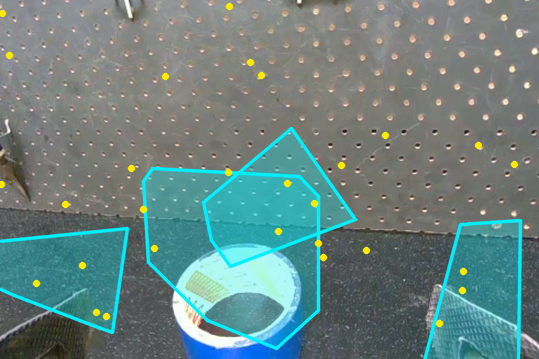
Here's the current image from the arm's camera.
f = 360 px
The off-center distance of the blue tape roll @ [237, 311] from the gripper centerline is 0.02 meters to the left.
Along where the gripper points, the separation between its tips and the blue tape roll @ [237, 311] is 0.14 meters.
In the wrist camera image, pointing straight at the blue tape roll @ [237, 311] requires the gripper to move down.
